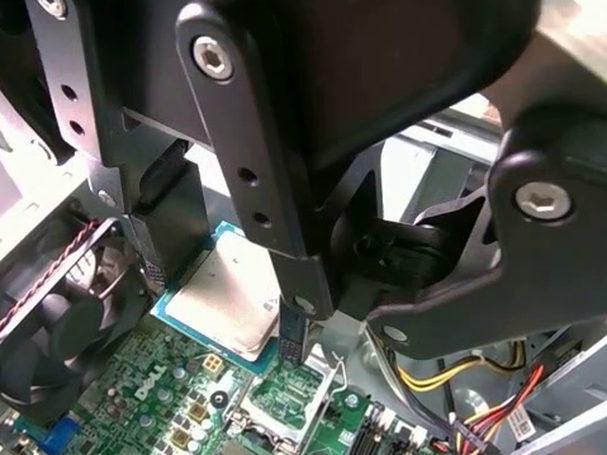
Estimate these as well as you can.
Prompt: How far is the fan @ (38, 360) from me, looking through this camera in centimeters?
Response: 24.4

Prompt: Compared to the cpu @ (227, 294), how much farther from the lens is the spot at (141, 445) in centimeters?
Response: 16.2

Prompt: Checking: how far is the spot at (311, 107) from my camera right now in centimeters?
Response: 7.5

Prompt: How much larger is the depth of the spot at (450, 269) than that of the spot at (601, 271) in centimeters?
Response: 3.4

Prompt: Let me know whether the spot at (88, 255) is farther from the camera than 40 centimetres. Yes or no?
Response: no

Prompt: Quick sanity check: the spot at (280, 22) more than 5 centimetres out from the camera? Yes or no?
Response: yes

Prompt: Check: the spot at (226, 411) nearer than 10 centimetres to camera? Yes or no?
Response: no

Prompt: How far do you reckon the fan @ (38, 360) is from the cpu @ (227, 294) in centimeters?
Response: 15.1

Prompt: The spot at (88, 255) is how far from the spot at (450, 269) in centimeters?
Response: 20.9

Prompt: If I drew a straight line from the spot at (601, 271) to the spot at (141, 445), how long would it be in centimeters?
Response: 30.9

